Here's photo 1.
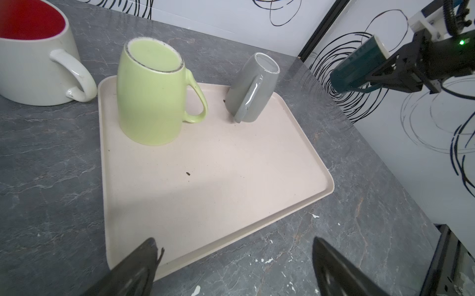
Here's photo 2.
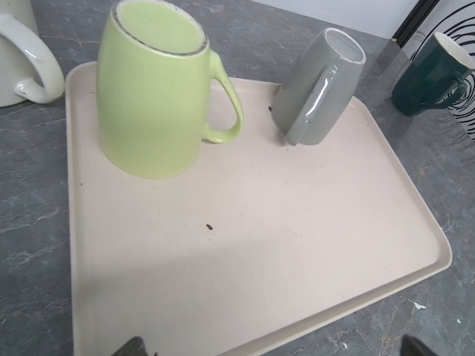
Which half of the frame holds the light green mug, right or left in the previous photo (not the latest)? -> Left.
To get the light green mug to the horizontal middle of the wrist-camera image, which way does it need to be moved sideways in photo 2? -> Right.
